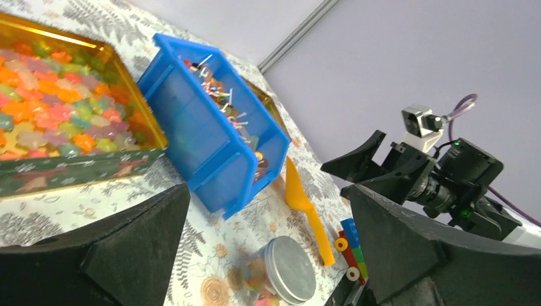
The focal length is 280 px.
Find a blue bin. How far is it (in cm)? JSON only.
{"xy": [209, 153], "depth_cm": 35.1}
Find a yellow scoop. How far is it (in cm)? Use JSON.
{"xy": [297, 201], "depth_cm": 54.6}
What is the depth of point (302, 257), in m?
0.365
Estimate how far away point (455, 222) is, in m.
0.436
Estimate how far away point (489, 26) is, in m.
0.711
